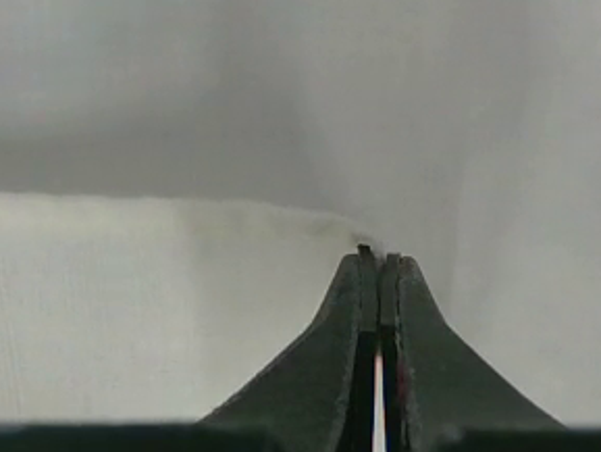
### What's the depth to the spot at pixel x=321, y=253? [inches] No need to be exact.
8 in

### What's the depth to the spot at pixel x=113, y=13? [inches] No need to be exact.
7 in

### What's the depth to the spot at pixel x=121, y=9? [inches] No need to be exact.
7 in

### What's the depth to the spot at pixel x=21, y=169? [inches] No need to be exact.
7 in

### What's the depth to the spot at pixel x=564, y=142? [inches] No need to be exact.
8 in

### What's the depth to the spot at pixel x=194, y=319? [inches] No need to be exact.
8 in

